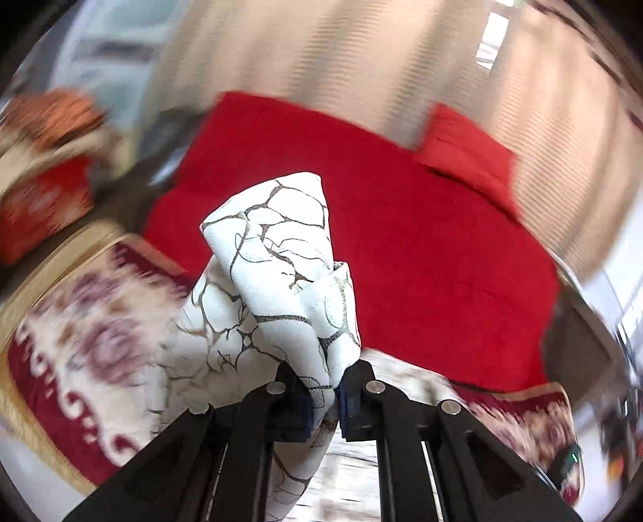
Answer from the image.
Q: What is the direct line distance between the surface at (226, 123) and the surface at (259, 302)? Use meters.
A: 0.716 meters
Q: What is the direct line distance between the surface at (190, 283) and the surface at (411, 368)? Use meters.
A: 0.522 meters
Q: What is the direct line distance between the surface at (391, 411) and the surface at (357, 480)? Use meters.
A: 0.307 meters
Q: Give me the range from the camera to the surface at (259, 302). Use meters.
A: 0.084 meters
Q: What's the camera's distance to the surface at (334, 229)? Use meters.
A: 0.585 meters
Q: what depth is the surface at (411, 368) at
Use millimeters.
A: 485 millimeters
